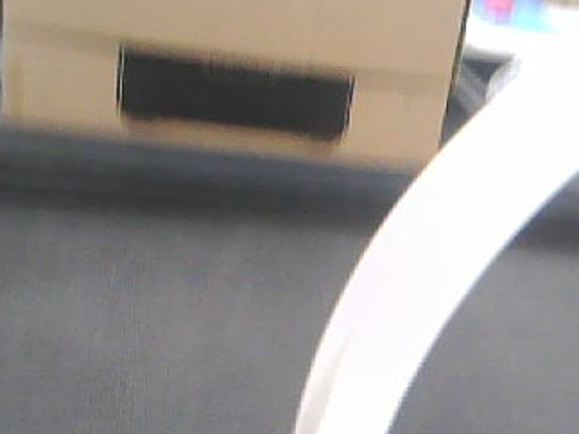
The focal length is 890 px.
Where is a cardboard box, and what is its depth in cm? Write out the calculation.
Pixel: (135, 8)
Edge pixels: (5, 2), (454, 56)
Apparent size = √((454 - 5)² + (56 - 2)²) = 452 px
Actual size ≈ 43.7 cm
Depth = focal length · actual size / apparent size = 890 · 43.7 / 452 = 86.0 cm
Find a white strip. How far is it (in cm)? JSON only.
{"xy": [574, 99], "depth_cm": 9.4}
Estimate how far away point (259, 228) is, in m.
0.92
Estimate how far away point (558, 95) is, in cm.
9.5
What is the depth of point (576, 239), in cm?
100.4
